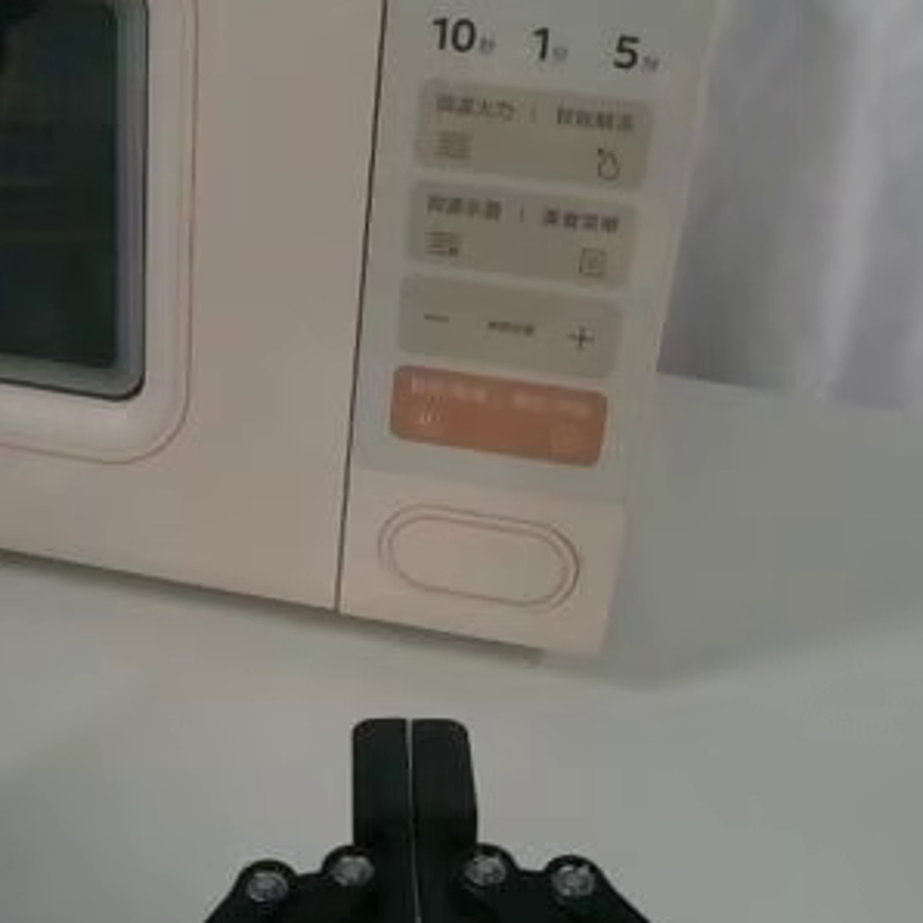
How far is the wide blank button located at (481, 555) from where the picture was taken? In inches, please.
It's 14.1 inches away.
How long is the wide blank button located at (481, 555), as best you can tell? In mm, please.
Around 59 millimetres long.
